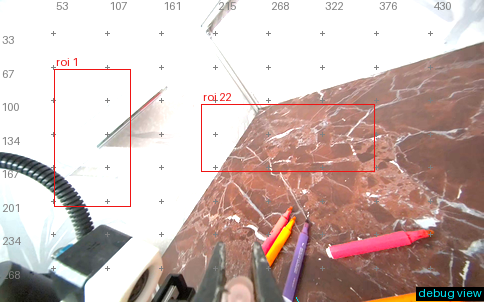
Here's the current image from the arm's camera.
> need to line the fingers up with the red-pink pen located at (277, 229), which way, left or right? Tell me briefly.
Right.
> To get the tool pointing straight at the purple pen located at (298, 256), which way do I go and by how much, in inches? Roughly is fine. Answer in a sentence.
Move 4 in right and 7 in down.
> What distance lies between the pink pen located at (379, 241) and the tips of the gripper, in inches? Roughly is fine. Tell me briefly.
roughly 9 in
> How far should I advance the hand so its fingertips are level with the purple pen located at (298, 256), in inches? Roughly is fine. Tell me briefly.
The purple pen located at (298, 256): 4 in.
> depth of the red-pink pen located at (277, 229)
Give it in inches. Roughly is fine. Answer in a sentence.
I'd say 13 in.
